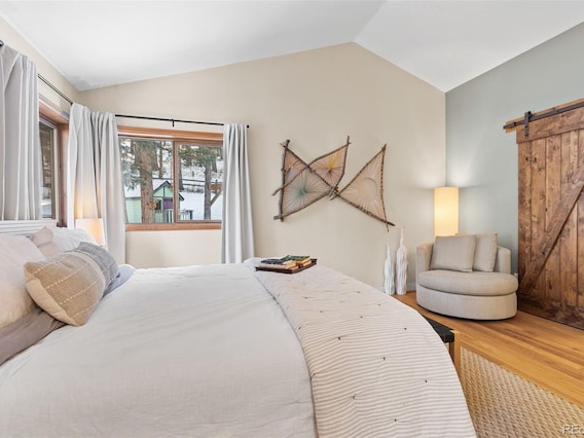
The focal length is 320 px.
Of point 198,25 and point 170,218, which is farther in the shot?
point 170,218

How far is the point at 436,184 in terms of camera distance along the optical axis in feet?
14.3

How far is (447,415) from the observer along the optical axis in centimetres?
107

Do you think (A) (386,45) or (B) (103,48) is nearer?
(B) (103,48)

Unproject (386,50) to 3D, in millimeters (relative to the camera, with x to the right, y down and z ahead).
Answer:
(1157, -2061, 3918)

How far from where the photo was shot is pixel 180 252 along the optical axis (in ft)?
11.6

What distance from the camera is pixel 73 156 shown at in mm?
2922

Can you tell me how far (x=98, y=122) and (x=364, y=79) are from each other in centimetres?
305

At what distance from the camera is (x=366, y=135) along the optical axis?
4.07 meters

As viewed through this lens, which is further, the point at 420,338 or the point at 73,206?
the point at 73,206

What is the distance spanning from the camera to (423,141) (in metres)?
4.29

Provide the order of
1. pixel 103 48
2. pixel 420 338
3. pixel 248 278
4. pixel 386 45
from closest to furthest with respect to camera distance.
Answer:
pixel 420 338 → pixel 248 278 → pixel 103 48 → pixel 386 45

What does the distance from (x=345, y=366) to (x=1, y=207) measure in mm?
2213

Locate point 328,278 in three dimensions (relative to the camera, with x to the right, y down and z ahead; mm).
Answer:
(215, 346, 1876)

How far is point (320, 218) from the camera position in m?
3.92

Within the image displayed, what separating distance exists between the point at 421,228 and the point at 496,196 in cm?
96

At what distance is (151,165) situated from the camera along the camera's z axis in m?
3.55

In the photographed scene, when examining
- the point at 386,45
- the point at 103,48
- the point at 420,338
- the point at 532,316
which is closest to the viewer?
the point at 420,338

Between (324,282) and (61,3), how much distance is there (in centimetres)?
242

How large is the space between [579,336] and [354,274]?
217 cm

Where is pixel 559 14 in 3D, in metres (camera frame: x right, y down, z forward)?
(2.34, -1.78, 2.75)

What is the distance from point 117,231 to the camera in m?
3.25

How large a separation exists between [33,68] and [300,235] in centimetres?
276
